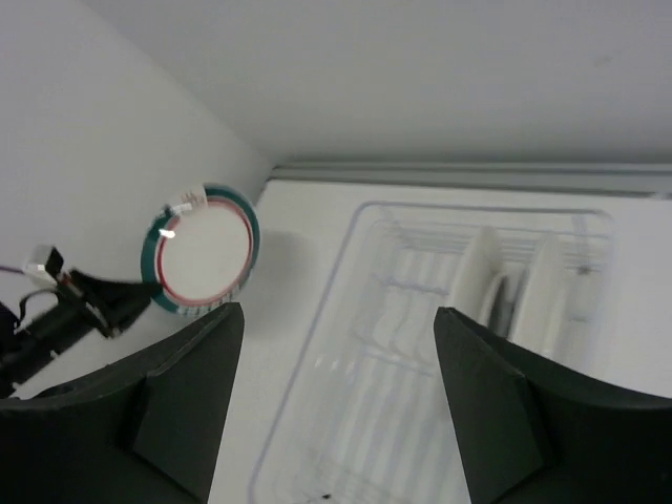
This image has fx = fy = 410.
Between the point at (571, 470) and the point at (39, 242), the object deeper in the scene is the point at (39, 242).
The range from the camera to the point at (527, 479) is 7.7 cm.
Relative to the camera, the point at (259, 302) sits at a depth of 77.6 cm.
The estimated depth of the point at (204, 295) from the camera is 59.3 cm.
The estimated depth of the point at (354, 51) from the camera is 56.8 cm.
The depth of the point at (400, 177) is 72.9 cm.
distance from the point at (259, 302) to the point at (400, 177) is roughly 34.6 cm
